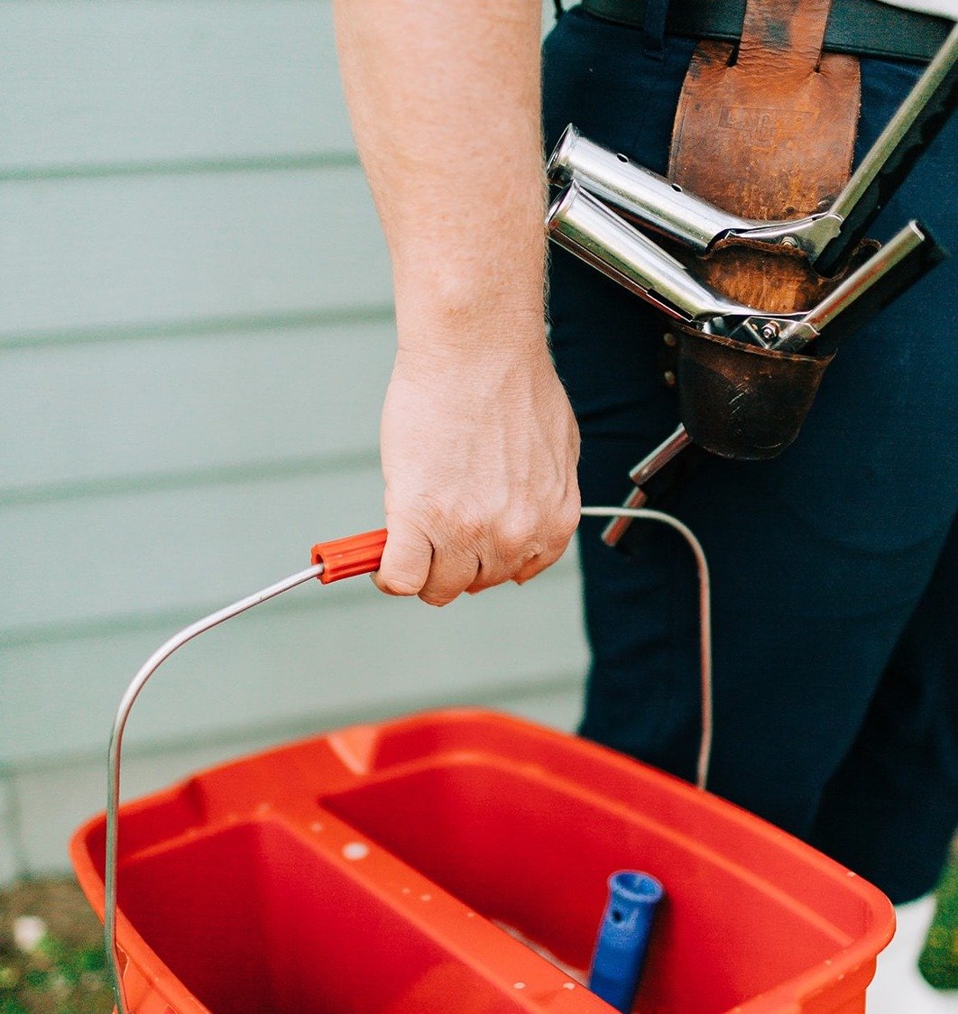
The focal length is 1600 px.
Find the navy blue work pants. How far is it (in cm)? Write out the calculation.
Position in the image: (776, 520)
Edge pixels: (666, 40), (891, 898)
Apparent size = √((891 - 666)² + (898 - 40)²) = 887 px
True size ≈ 50.3 cm
Distance from the camera = focal length · true size / apparent size = 1600 · 50.3 / 887 = 90.7 cm
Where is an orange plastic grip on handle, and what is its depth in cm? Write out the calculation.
Position in the image: (350, 555)
Edge pixels: (314, 564), (385, 542)
Apparent size = √((385 - 314)² + (564 - 542)²) = 74 px
True size ≈ 3.6 cm
Distance from the camera = focal length · true size / apparent size = 1600 · 3.6 / 74 = 77.8 cm
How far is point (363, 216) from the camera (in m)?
1.307
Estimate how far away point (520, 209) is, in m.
0.748
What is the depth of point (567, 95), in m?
0.867
